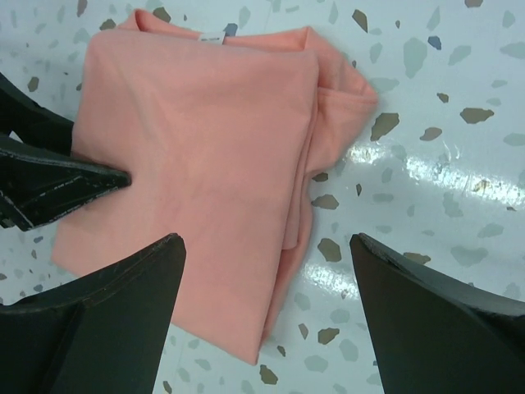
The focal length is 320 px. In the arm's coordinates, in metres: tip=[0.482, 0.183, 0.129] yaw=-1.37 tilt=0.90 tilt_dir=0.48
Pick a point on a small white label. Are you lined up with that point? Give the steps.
Small white label: pixel (216, 37)
Where the gripper would land if it went straight down: (311, 221)
Offset right in the image ≈ -0.082 m
Offset up in the image ≈ 0.152 m
Image right, in the arm's axes = (cos(yaw), sin(yaw)) = (cos(-1.37), sin(-1.37)) = (0.199, -0.980)
Image up, in the arm's axes = (-sin(yaw), cos(yaw)) = (0.980, 0.199)
Move = offset right × image right + offset up × image up = -0.082 × (0.199, -0.980) + 0.152 × (0.980, 0.199) = (0.133, 0.111) m
New position = tip + move = (0.482, 0.183) + (0.133, 0.111) = (0.615, 0.294) m
Distance to move = √(0.133² + 0.111²) = 0.173 m
Lined up (within 0.02 m)? 0.173 ≥ 0.02, so no
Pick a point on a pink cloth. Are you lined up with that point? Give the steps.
Pink cloth: pixel (221, 131)
Where the gripper would land if it went straight down: (311, 221)
Offset right in the image ≈ -0.065 m
Offset up in the image ≈ 0.068 m
Image right, in the arm's axes = (cos(yaw), sin(yaw)) = (cos(-1.37), sin(-1.37)) = (0.199, -0.980)
Image up, in the arm's axes = (-sin(yaw), cos(yaw)) = (0.980, 0.199)
Move = offset right × image right + offset up × image up = -0.065 × (0.199, -0.980) + 0.068 × (0.980, 0.199) = (0.054, 0.077) m
New position = tip + move = (0.482, 0.183) + (0.054, 0.077) = (0.536, 0.260) m
Distance to move = √(0.054² + 0.077²) = 0.094 m
Lined up (within 0.02 m)? 0.094 ≥ 0.02, so no
